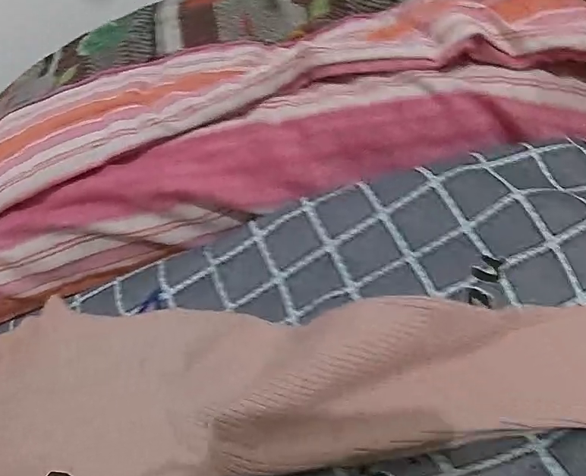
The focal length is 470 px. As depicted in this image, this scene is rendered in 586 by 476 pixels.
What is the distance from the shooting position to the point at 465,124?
344 millimetres

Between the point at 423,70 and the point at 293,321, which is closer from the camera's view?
the point at 293,321

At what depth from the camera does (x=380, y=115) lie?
0.352 metres

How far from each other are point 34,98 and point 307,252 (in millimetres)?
372

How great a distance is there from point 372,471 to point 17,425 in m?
0.257

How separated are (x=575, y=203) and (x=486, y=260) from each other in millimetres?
80

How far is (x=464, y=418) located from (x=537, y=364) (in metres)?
0.049

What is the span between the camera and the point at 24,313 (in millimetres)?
404

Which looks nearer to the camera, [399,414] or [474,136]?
[399,414]

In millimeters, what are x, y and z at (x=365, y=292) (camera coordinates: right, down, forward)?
(45, 33, 287)

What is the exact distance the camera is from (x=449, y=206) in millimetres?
299

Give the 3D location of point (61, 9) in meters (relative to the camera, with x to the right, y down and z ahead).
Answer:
(-0.296, -0.330, 0.530)

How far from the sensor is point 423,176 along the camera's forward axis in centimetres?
31.8

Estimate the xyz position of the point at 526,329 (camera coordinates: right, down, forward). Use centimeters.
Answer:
(11.9, 4.1, 21.4)

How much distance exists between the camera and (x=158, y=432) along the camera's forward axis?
231 millimetres

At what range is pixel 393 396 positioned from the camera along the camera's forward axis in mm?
199

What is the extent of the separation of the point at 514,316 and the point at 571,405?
61mm

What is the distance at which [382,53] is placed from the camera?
0.357 metres

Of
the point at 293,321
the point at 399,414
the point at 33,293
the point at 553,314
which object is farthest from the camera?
the point at 33,293

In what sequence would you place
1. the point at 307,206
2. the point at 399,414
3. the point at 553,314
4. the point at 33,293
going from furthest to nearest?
the point at 33,293
the point at 307,206
the point at 553,314
the point at 399,414

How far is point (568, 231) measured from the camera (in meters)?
0.260

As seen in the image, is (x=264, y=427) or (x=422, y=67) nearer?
(x=264, y=427)

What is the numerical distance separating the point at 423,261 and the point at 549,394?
0.406 ft
